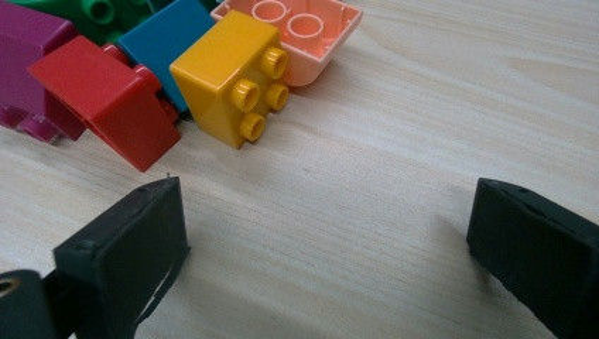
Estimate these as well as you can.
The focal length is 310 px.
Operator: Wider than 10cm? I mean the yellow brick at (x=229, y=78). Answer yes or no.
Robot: No
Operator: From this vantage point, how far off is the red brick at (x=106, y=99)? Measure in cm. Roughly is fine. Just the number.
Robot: 8
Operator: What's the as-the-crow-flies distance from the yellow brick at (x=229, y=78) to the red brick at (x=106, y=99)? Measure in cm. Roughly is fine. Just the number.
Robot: 3
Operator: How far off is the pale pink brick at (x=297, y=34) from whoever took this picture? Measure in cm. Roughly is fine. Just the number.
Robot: 11
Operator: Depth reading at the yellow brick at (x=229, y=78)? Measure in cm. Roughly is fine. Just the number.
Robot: 9
